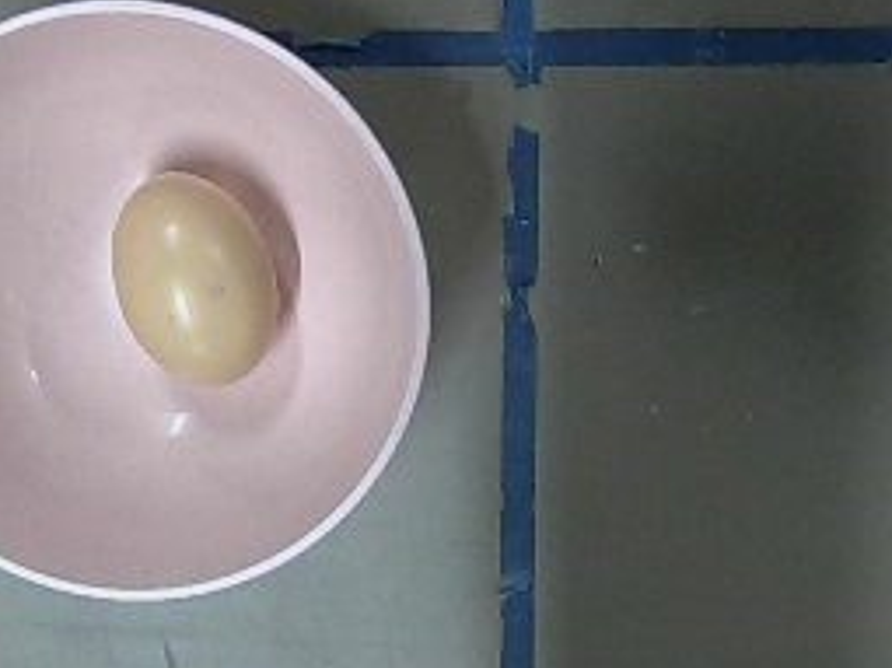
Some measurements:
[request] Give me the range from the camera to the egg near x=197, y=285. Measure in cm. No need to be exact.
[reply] 43 cm
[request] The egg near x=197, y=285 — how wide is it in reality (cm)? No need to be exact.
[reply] 4 cm
